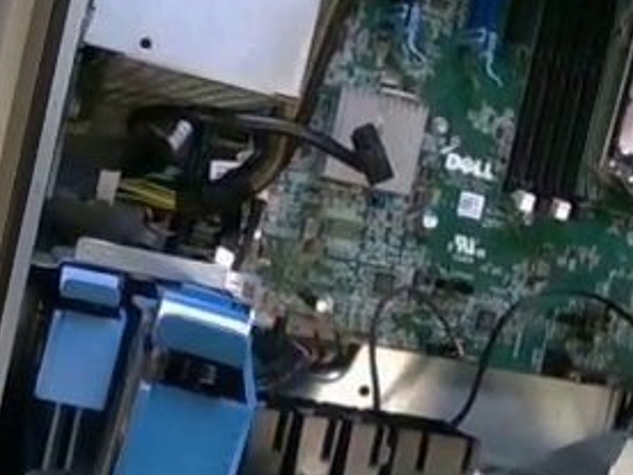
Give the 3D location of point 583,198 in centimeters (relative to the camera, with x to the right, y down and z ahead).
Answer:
(13.4, -2.0, 47.3)

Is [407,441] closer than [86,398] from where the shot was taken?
No

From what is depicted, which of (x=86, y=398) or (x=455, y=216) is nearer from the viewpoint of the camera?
(x=86, y=398)

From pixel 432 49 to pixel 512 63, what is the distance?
0.142 feet

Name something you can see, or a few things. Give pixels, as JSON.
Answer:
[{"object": "blue carrier", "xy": [177, 434]}]

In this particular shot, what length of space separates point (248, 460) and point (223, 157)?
0.13 m

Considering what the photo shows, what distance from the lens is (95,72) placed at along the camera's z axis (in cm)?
26.3

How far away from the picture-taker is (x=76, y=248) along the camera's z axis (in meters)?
0.25

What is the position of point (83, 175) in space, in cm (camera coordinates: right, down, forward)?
(-6.9, -1.8, 26.0)

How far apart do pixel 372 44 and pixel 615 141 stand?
141mm

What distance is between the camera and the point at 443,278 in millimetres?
450

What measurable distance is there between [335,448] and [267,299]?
0.09 meters

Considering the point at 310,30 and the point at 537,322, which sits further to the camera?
the point at 537,322

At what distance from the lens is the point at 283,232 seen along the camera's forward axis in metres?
0.42

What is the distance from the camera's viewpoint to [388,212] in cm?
43.6

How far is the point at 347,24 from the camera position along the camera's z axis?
41.8 cm

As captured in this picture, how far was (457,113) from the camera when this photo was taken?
444mm

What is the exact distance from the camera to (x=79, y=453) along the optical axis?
0.957 ft
